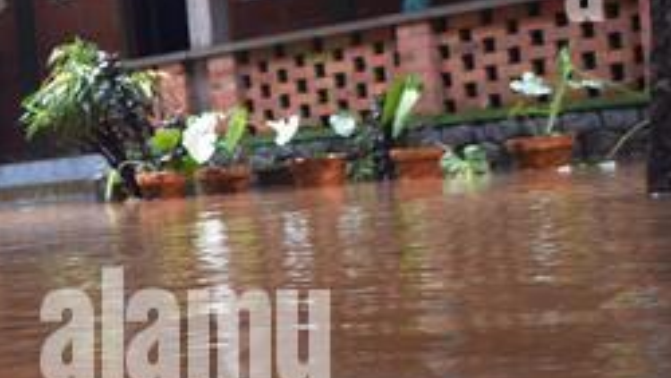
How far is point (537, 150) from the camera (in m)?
8.953
